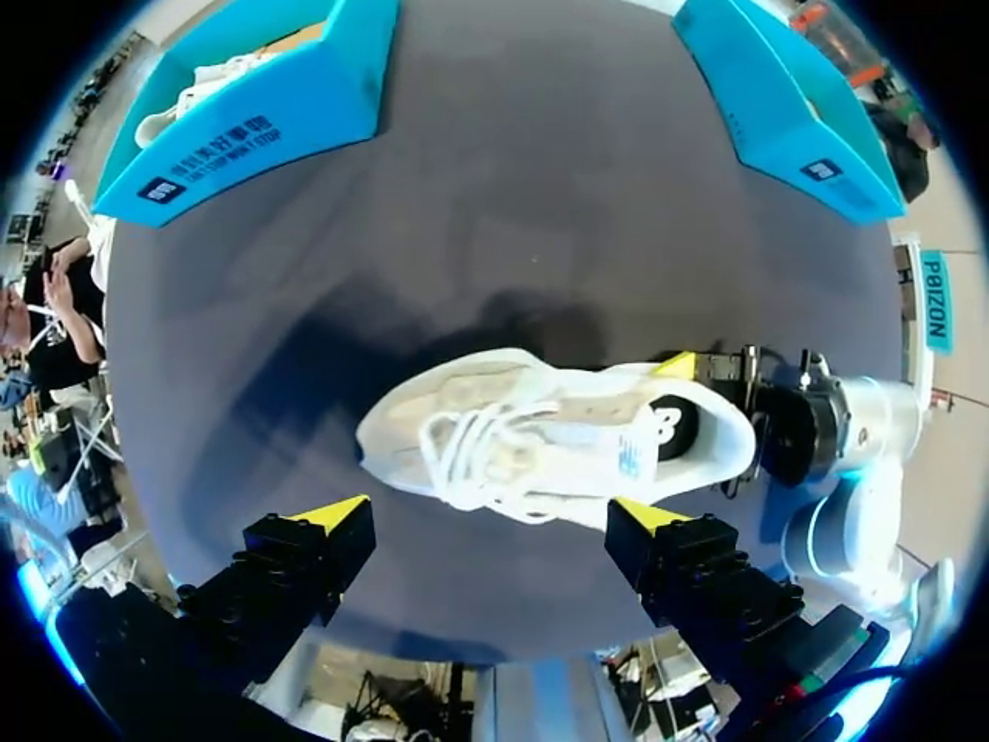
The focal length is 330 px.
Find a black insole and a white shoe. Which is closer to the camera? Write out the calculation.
Black insole: at (685, 433), depth ≈ 23.8 cm
White shoe: at (510, 433), depth ≈ 18.5 cm
Comparison: 18.5 < 23.8
Closer: white shoe
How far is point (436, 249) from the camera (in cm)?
25.5
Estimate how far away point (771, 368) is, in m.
0.27
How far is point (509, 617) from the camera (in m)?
0.31
